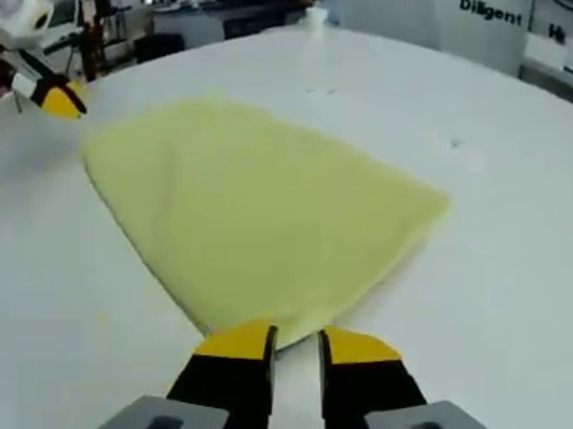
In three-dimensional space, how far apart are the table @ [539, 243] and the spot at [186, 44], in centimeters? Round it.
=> 271 cm
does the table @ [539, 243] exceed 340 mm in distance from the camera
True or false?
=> false
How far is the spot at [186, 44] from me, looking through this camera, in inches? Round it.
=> 88 in
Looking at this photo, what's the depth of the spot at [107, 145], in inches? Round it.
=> 13 in
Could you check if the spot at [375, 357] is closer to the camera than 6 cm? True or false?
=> false
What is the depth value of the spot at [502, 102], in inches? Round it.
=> 18 in
